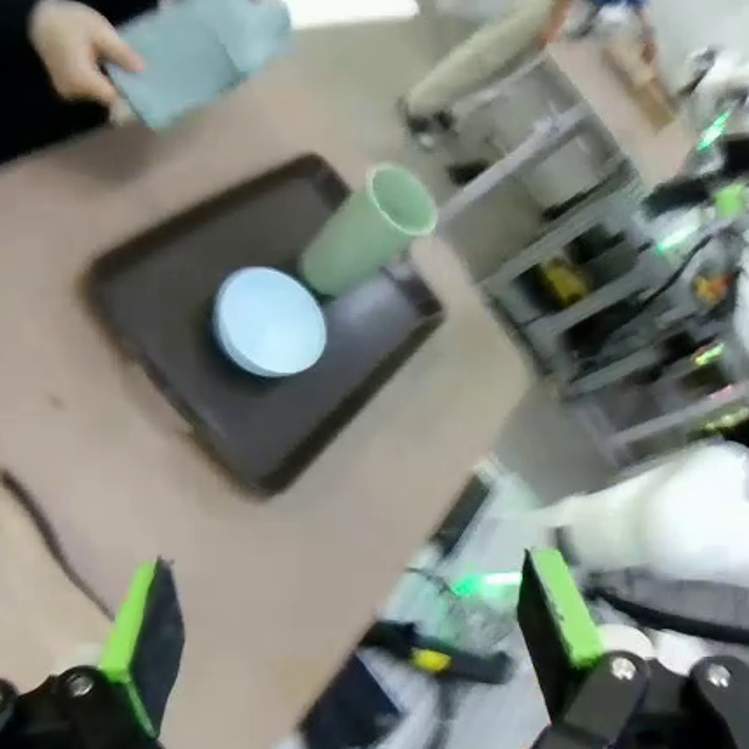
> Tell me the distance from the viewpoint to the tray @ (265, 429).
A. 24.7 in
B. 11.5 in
A.
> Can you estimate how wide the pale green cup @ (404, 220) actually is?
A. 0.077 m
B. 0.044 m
A.
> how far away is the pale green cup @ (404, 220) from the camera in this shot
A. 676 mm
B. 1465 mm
A.
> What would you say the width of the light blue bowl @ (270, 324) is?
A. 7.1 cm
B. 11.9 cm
B.
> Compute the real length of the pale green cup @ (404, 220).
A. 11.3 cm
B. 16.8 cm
B.
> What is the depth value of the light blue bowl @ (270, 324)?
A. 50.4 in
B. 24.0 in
B.
